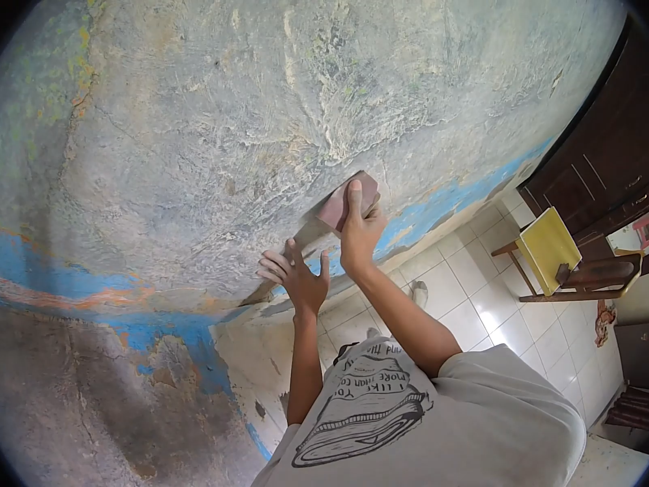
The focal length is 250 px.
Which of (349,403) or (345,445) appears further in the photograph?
(349,403)

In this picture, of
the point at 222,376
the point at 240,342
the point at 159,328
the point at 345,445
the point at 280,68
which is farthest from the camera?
the point at 240,342

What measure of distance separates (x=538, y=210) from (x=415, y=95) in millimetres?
1978

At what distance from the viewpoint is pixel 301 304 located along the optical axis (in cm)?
49.5

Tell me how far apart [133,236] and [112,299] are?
179 mm

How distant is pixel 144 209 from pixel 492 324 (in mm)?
1857

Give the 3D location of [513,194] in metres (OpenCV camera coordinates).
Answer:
(1.501, -0.409, 1.540)

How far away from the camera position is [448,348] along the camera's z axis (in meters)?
0.350

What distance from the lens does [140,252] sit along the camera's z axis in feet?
0.829

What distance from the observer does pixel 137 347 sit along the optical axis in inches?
14.71

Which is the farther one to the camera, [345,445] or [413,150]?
[413,150]

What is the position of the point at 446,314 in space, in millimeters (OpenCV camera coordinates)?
(784, 453, 1425)

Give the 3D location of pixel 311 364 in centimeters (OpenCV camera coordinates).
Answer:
(-2.7, 24.2, 45.8)

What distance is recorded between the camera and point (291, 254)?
1.579 feet

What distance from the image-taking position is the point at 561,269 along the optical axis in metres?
0.962

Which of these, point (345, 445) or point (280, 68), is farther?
point (345, 445)

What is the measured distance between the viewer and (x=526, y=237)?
1.060m

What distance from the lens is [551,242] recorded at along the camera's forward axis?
100.0cm

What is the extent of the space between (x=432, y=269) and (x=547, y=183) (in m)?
1.215

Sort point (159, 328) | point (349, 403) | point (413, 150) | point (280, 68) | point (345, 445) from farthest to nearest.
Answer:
point (159, 328)
point (413, 150)
point (349, 403)
point (345, 445)
point (280, 68)

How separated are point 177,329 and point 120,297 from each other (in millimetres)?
266

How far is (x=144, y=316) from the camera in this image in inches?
15.83

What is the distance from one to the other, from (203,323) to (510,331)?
5.892 ft
